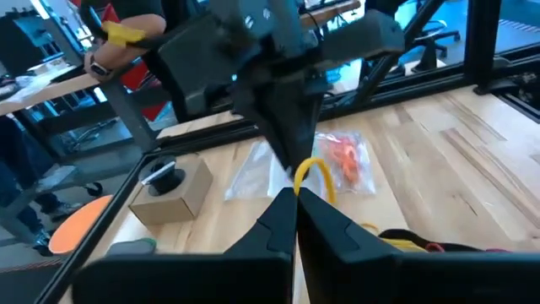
range to the small cardboard box at (173, 207)	439 mm.
the small cardboard box at (173, 207) left-right relation to gripper	Left.
